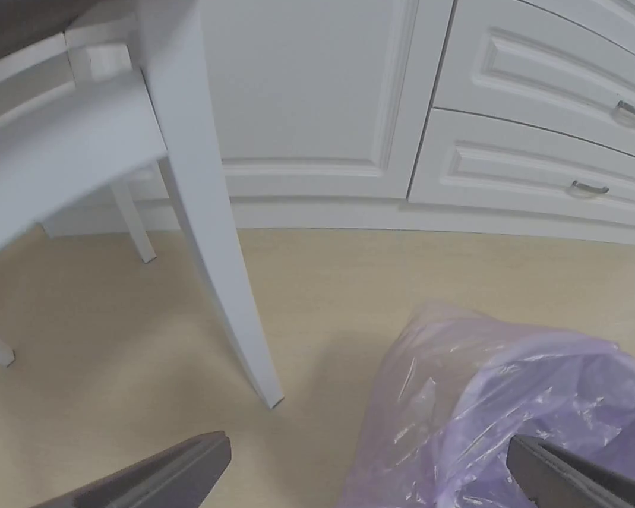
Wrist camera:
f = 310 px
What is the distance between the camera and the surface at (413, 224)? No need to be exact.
The range from the camera to the surface at (413, 224) is 61 cm.

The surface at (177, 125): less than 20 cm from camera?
Yes.

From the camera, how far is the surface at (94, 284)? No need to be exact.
From the viewpoint of this photo, the surface at (94, 284) is 52 cm away.

